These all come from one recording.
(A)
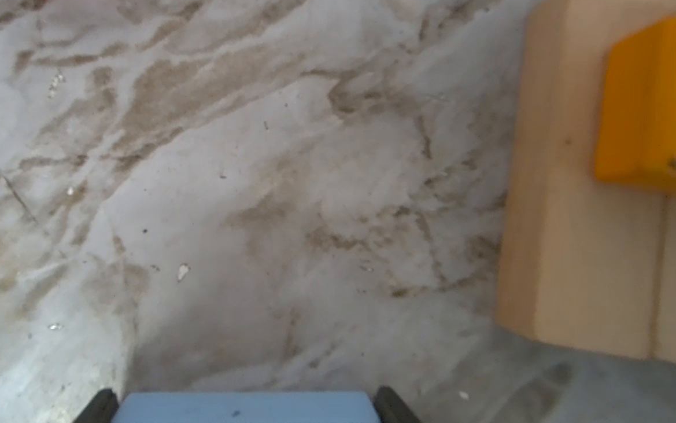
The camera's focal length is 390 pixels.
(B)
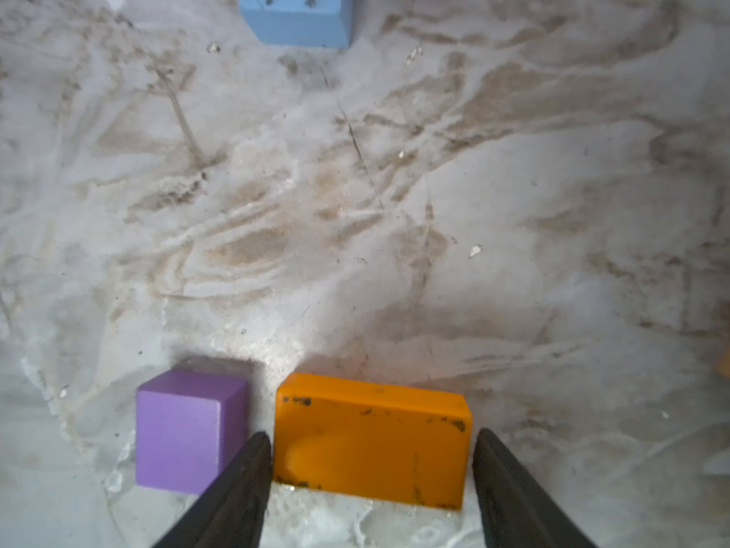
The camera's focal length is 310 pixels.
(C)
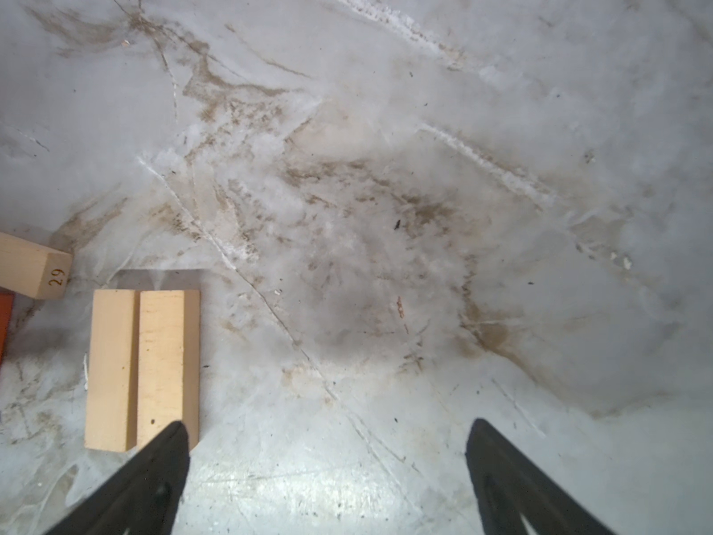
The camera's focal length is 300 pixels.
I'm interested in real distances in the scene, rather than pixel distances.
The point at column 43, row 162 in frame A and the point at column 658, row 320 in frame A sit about fifteen centimetres from each other.
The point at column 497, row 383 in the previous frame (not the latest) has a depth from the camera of ten centimetres.
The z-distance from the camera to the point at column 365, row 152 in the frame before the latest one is ten centimetres.
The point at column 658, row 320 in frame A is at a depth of ten centimetres.
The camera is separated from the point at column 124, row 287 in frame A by nine centimetres.
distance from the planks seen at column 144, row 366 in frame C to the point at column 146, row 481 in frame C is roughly nine centimetres
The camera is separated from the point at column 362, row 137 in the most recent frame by fifteen centimetres.
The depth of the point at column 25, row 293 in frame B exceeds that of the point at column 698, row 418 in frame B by two centimetres.
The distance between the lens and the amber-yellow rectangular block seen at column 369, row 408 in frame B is nine centimetres.
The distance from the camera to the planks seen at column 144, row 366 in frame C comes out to fourteen centimetres.
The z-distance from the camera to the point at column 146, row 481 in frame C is seven centimetres.
